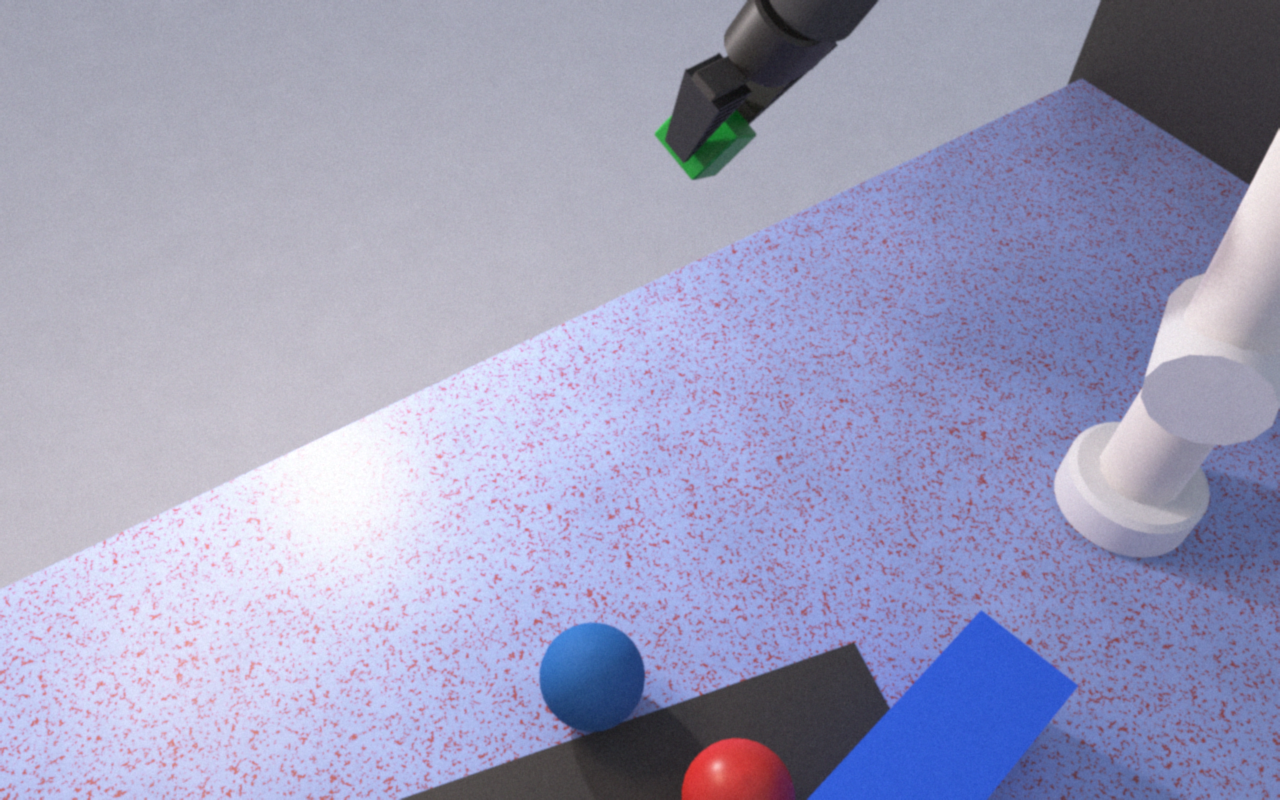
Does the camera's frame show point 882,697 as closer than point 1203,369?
No

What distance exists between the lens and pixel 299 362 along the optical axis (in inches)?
60.82

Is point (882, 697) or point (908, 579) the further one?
point (908, 579)

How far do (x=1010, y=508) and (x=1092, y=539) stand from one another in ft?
0.169

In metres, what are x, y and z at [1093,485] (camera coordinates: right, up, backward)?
(0.278, -0.052, -0.657)

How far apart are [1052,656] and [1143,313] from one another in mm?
310

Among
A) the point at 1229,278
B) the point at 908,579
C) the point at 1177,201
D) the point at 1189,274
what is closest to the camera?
the point at 1229,278

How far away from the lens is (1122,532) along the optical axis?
2.125 ft

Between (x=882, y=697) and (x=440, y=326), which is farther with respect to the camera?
(x=440, y=326)

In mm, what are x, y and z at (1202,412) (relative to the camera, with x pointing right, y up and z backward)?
(298, -7, -568)

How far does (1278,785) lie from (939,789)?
218mm

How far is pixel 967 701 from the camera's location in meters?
0.532

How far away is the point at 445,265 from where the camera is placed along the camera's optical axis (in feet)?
5.510

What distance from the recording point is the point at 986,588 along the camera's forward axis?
2.130 feet

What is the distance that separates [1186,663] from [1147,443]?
5.13 inches

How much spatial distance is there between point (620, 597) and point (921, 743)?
19.6 cm

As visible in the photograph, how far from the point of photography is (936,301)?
31.60 inches

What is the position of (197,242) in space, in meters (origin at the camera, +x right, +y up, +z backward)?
(-0.700, 0.249, -1.695)

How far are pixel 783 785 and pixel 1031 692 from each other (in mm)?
134

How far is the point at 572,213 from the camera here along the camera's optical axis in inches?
69.50

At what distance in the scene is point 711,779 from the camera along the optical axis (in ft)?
1.698

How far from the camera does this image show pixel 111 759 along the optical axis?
0.568 metres

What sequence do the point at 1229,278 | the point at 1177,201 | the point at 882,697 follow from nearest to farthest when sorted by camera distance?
the point at 1229,278 → the point at 882,697 → the point at 1177,201
